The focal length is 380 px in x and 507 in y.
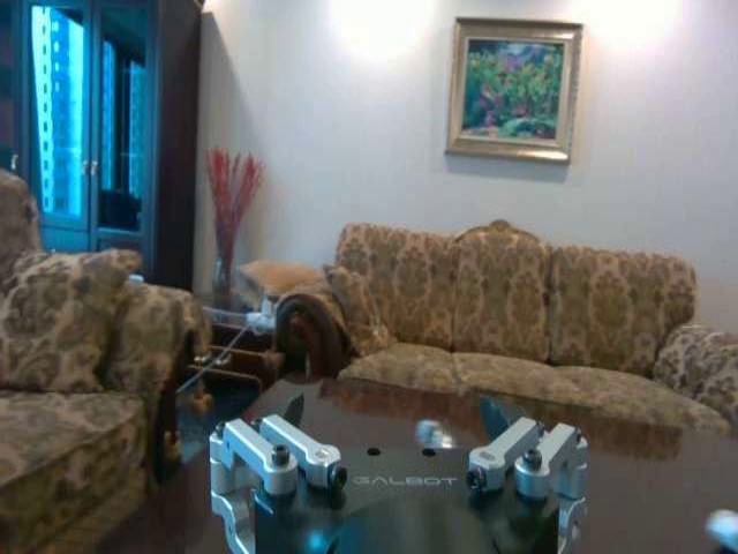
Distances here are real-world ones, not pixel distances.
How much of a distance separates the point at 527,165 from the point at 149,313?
2171 millimetres

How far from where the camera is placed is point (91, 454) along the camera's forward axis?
0.91 m

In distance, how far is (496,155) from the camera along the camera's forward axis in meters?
2.41

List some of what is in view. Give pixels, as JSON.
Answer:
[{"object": "dark glass-fronted cabinet", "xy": [99, 139]}]

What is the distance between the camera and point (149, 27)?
227.8 centimetres

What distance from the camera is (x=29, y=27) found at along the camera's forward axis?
94.99 inches

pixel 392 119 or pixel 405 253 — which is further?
pixel 392 119

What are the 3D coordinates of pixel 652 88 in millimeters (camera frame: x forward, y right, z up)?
(2256, 1681, 866)

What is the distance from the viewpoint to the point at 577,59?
7.484 feet

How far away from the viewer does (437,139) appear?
2.46 meters

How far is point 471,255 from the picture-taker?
86.45 inches

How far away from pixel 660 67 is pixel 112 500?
3.08 metres

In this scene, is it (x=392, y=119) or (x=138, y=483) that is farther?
(x=392, y=119)

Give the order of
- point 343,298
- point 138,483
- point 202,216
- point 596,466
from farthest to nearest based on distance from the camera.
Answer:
point 202,216
point 343,298
point 138,483
point 596,466

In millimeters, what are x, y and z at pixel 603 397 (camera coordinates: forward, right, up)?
(1537, 946, -369)

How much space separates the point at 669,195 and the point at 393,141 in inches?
67.44

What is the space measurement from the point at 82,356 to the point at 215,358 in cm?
73.6

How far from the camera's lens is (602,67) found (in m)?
2.29
